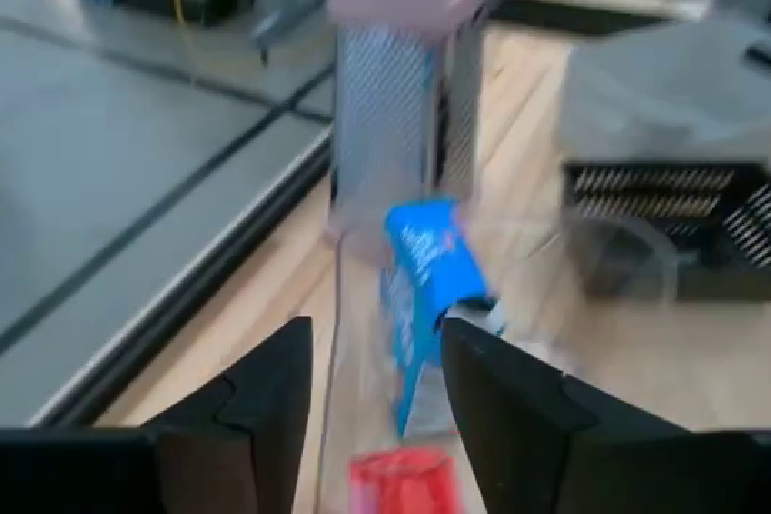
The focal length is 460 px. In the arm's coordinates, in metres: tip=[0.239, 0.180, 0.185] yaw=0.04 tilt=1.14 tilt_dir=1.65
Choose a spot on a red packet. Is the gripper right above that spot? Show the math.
Red packet: pixel (401, 479)
Going straight down, the gripper lands at: (384, 463)
Gap right in the picture ≈ 0.006 m
Gap up in the picture ≈ -0.005 m
Picture right, in the arm's axes = (cos(yaw), sin(yaw)) = (cos(0.04), sin(0.04)) = (0.999, 0.040)
Picture up, in the arm's axes = (-sin(yaw), cos(yaw)) = (-0.040, 0.999)
Move = gap right * picture right + gap up * picture up = 0.006 * (0.999, 0.040) + (-0.005) * (-0.040, 0.999) = (0.006, -0.005) m
Goal = tip + move = (0.239, 0.180) + (0.006, -0.005) = (0.245, 0.175) m
Length of the move = sqrt(0.006^2 + (-0.005)^2) = 0.008 m
Lined up (within 0.02 m)? 0.008 < 0.02, so yes
